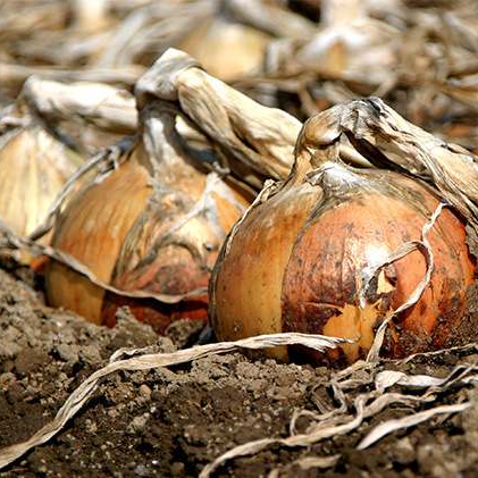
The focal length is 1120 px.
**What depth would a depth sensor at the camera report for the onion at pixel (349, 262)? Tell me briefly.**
The camera is 35.8cm from the onion at pixel (349, 262).

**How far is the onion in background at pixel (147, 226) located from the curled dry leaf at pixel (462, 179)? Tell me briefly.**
Estimated: 12.5cm.

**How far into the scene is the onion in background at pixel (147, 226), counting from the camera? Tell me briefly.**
Roughly 43.3cm.

